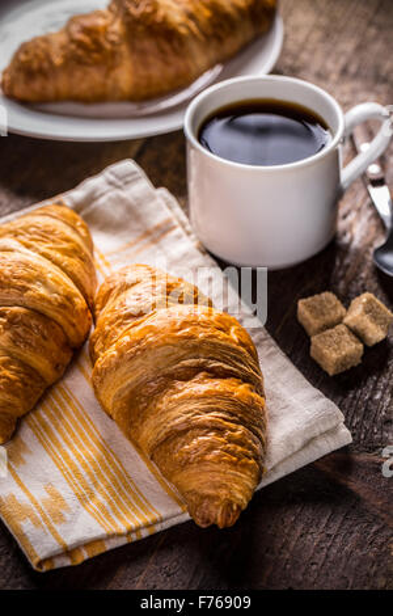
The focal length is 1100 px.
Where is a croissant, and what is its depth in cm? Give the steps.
Position in the image: (182, 388)
Endpoints: (125, 268), (240, 511)
Apparent span = √((240 - 125)² + (511 - 268)²) = 269 px
True span ≈ 11.5 cm
Depth = focal length · true span / apparent span = 1100 · 11.5 / 269 = 47.0 cm
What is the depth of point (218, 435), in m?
0.454
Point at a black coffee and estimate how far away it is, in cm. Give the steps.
Position in the image: (265, 133)
Endpoints: (199, 133), (330, 133)
Apparent span = 330 - 199 = 131 px
True span ≈ 6.6 cm
Depth = focal length · true span / apparent span = 1100 · 6.6 / 131 = 55.4 cm
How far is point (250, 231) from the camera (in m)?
0.549
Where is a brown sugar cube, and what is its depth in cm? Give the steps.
Position in the image: (337, 350)
Endpoints: (311, 349), (363, 349)
Apparent span = 363 - 311 = 52 px
True span ≈ 2.5 cm
Depth = focal length · true span / apparent span = 1100 · 2.5 / 52 = 52.9 cm
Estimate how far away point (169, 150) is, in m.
0.644
